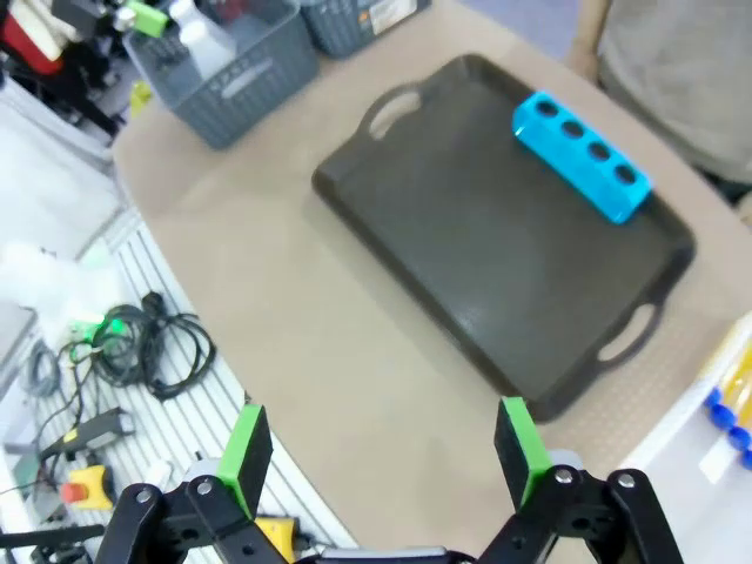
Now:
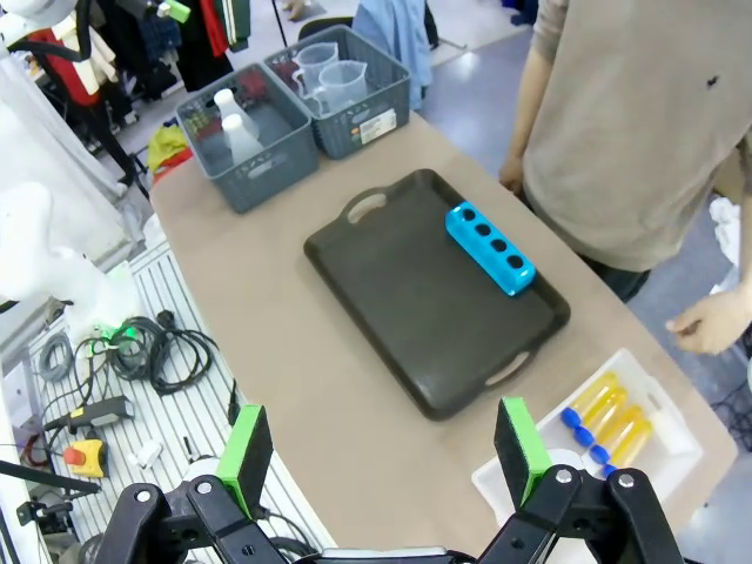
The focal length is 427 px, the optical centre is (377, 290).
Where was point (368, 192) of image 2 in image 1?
[393, 92]
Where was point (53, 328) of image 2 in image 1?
[36, 333]
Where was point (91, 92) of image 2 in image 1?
[52, 57]
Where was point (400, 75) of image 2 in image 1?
out of view
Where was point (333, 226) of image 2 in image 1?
[350, 146]
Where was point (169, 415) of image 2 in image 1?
[175, 425]
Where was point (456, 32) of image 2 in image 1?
out of view
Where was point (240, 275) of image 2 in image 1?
[229, 234]
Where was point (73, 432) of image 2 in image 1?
[71, 459]
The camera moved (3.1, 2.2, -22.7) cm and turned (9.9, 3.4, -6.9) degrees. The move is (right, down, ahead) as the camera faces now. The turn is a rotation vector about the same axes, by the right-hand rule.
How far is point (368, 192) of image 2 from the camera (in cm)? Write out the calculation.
Same point in image 1: (393, 92)
Lens distortion: too large to triangulate
Depth ≈ 76.4 cm
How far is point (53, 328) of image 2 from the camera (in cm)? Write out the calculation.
Same point in image 1: (36, 333)
Lens distortion: too large to triangulate
Depth ≈ 92.5 cm
